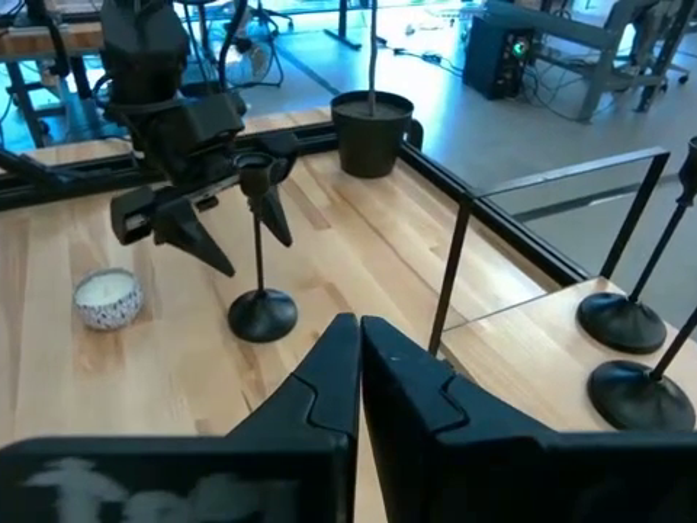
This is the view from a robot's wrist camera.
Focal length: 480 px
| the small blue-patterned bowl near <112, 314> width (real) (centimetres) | 6.0 |
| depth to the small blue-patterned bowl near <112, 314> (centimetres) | 44.1 |
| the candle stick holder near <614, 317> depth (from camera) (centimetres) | 39.8 |
